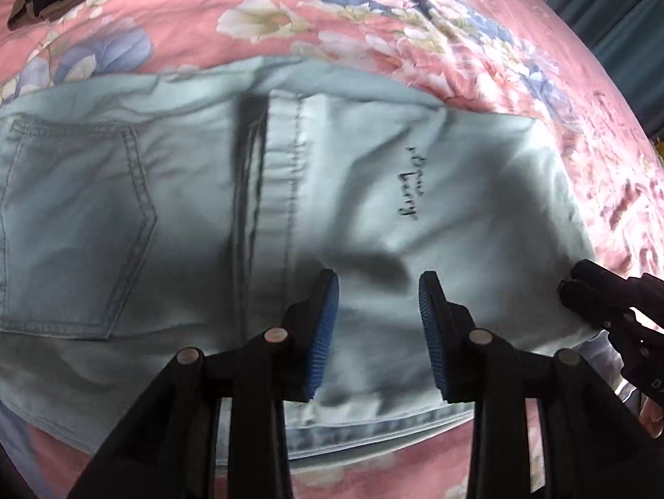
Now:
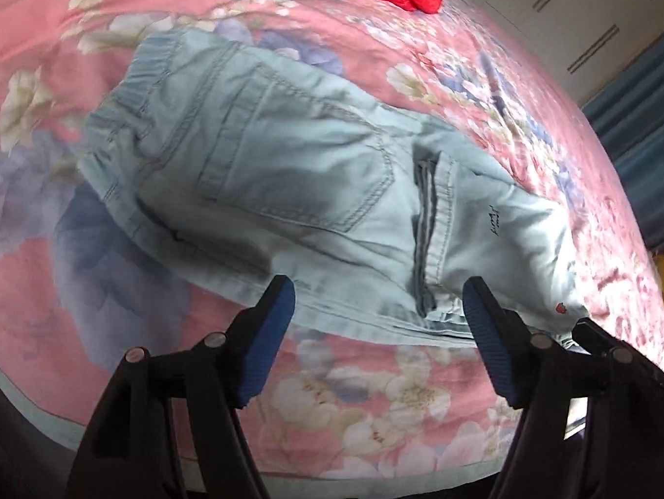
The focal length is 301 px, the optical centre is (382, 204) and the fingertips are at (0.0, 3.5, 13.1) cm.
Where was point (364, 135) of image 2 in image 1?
[105, 159]
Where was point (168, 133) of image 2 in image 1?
out of view
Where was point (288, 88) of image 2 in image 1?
[38, 137]
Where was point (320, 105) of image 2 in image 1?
[64, 141]
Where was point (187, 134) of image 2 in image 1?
out of view
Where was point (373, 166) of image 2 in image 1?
[121, 208]
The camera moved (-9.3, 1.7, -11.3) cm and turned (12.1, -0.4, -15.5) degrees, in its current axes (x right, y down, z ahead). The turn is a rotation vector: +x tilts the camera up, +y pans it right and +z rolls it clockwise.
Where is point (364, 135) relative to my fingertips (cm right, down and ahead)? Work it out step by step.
In image 1: (105, 159)
Lens distortion: too large to triangulate
Estimated depth ≈ 20.3 cm
Right of the camera = (x - centre x) × depth / focal length = (364 - 382) × 20.3 / 301 = -1.2 cm
Down from the camera = (y - centre y) × depth / focal length = (135 - 204) × 20.3 / 301 = -4.7 cm
From the fingertips = (right, down, depth) - fingertips = (-1.2, -4.7, 20.3) - (0.0, 3.5, 13.1) = (-1.2, -8.2, 7.2) cm
If I closed now, would that point be between the fingertips? no
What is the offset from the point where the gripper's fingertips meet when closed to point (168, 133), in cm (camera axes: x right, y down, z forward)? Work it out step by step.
In image 1: out of view, so can't triangulate
Estimated depth ≈ 12.8 cm
Right of the camera ≈ -11.5 cm
Down from the camera ≈ -3.8 cm
From the fingertips = (right, down, depth) - fingertips = (-11.5, -3.8, 12.8) - (0.0, 3.5, 13.1) = (-11.5, -7.3, -0.3) cm
If I closed now, would that point be between the fingertips? no
